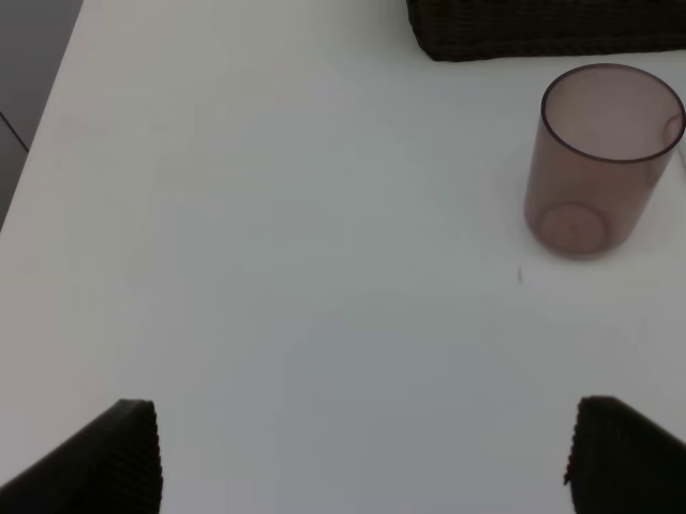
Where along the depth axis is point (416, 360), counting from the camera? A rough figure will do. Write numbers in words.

Thirty-seven centimetres.

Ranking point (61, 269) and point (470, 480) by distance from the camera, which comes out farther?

Point (61, 269).

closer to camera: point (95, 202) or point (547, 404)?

Point (547, 404).

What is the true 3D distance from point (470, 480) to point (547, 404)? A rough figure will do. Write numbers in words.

Six centimetres.

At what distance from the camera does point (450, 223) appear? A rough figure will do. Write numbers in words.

Forty-one centimetres.

